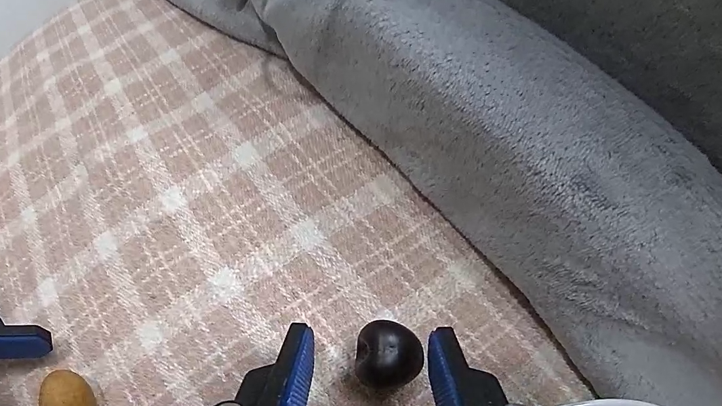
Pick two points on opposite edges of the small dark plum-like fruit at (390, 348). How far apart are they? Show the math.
Actual size ≈ 2.3 cm
Edge pixels: (386, 390), (393, 321)
Size in pixels = √((393 − 386)² + (390 − 321)²) = 69 px
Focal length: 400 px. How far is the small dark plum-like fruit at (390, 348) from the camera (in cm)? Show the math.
Depth = focal length × actual size ÷ size in pixels = 400 × 2.3 ÷ 69 = 13.3 cm
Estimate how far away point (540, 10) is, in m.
0.126
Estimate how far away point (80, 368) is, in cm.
13.2
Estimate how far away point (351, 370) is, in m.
0.141
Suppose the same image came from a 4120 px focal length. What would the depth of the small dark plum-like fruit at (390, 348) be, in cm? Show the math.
Depth = focal length × actual size ÷ size in pixels = 4120 × 2.3 ÷ 69 = 137.3 cm
